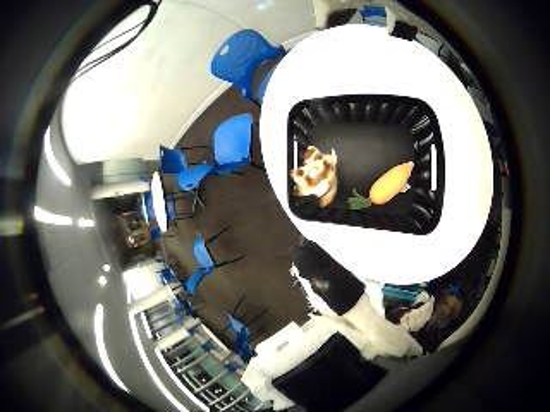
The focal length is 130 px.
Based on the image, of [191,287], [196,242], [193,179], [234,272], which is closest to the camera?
[193,179]

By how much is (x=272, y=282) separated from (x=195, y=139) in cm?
304.8

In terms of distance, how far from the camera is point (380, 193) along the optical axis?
0.260 metres

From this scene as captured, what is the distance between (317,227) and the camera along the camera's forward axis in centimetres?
42.4

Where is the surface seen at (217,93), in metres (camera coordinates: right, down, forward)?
(-0.990, -1.976, 1.785)

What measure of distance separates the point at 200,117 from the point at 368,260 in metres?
3.253

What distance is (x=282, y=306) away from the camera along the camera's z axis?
167.2 cm

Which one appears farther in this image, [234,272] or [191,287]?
[234,272]

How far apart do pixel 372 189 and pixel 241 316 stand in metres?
3.422

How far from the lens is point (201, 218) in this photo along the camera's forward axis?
2442 millimetres

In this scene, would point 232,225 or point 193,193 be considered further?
point 193,193

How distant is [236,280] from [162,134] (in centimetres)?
372.4

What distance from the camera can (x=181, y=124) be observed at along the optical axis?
7.543 feet

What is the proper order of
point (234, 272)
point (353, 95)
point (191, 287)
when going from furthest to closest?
point (234, 272)
point (191, 287)
point (353, 95)

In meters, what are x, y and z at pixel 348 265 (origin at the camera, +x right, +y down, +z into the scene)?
(0.259, 0.215, 0.378)

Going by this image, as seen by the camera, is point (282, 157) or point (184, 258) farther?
point (184, 258)

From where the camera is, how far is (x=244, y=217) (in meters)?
1.793

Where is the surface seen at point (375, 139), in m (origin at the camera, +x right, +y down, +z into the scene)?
(0.296, -0.180, 0.285)

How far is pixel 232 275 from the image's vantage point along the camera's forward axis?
2162mm

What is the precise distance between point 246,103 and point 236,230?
6.172 feet

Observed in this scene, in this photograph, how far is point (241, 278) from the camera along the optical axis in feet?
6.704

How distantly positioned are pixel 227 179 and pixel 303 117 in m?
1.744

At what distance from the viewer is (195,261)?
301.7 centimetres
